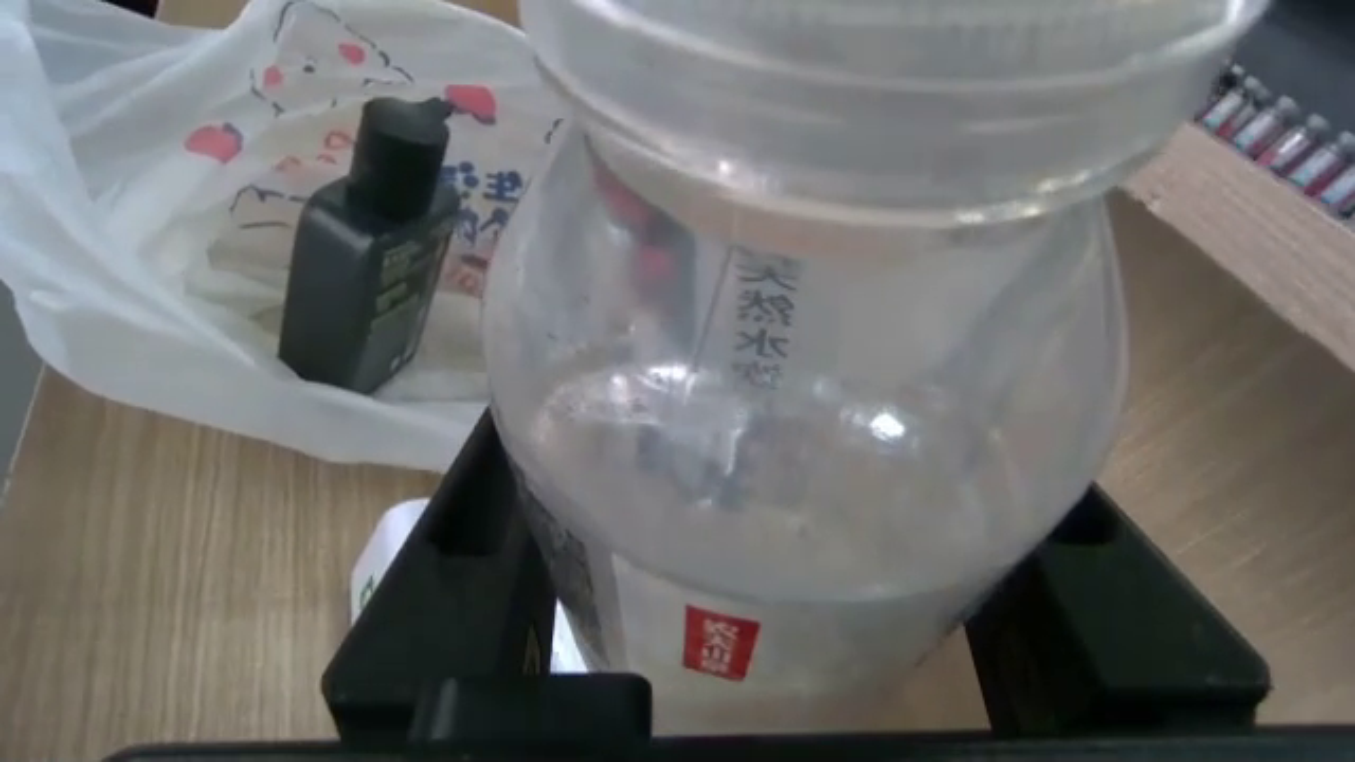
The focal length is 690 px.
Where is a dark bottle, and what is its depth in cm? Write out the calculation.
Pixel: (377, 219)
Edges: (299, 219), (443, 259)
Size in pixels = sqrt((443 - 299)^2 + (259 - 219)^2) = 149 px
True size: about 6.2 cm
Depth = focal length * true size / size in pixels = 690 * 6.2 / 149 = 28.7 cm
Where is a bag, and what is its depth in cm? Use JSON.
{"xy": [176, 128], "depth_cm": 27.7}
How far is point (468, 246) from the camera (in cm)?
42.0
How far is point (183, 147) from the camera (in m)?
0.292
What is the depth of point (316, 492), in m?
0.294
